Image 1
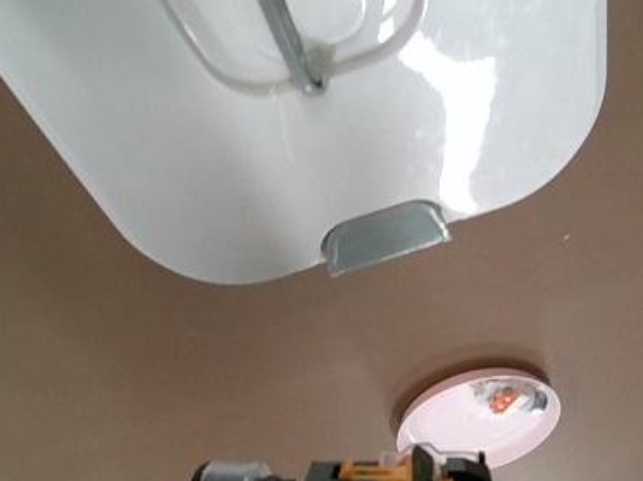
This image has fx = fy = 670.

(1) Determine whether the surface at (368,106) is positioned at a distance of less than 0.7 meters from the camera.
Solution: yes
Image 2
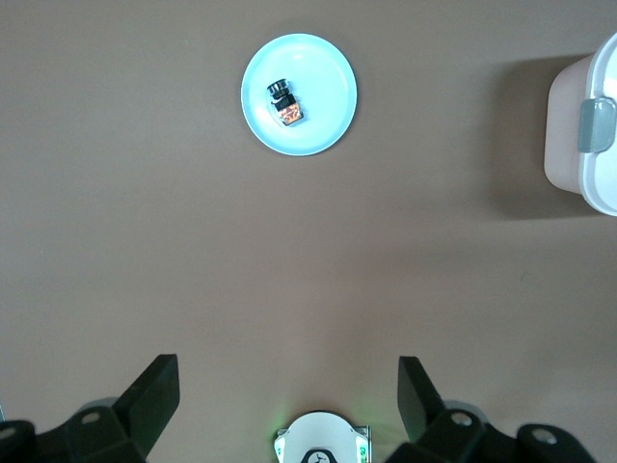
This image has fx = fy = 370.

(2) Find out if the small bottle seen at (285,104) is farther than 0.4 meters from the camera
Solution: yes
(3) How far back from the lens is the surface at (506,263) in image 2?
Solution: around 0.663 meters
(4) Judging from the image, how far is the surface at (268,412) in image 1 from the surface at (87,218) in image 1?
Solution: around 0.280 meters
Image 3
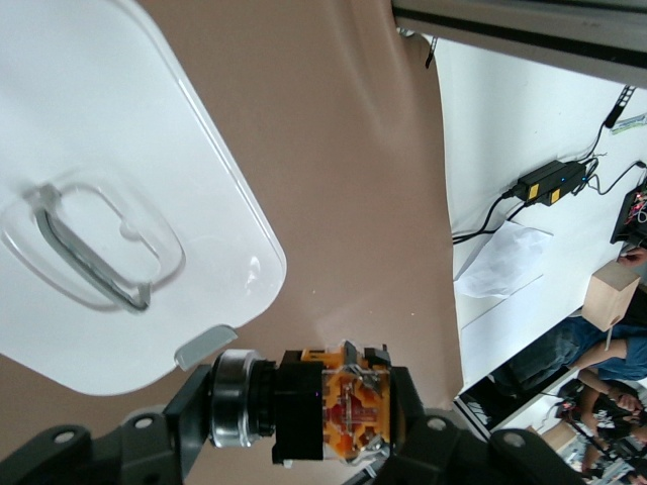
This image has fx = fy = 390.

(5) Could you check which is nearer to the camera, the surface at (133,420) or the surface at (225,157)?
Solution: the surface at (133,420)
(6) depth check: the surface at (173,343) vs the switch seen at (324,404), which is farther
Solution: the surface at (173,343)
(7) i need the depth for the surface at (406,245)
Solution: around 0.718 meters
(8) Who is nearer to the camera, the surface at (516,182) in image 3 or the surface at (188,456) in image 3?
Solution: the surface at (188,456) in image 3
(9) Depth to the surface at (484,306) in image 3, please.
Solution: around 1.017 meters
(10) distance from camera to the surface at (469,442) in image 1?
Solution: around 0.728 meters
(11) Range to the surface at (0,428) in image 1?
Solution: around 0.639 meters
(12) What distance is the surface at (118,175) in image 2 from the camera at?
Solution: around 0.651 meters
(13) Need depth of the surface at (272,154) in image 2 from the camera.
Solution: around 0.635 meters
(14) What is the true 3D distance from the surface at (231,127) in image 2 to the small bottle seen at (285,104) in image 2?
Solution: around 0.105 meters
